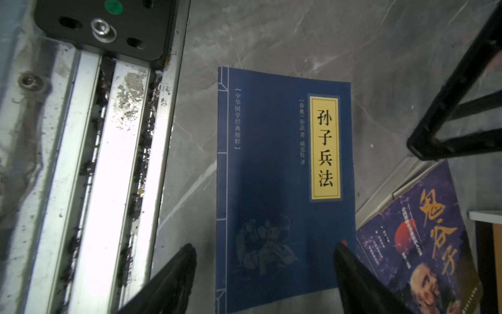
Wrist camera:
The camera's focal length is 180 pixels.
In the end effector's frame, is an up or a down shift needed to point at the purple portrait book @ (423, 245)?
Move down.
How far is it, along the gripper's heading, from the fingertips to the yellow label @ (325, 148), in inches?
3.6 in along the approach axis.
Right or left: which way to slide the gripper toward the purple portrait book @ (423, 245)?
Looks like right.
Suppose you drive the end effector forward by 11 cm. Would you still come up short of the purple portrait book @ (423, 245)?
no
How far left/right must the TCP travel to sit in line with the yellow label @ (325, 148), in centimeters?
Close to 6.3 cm right.
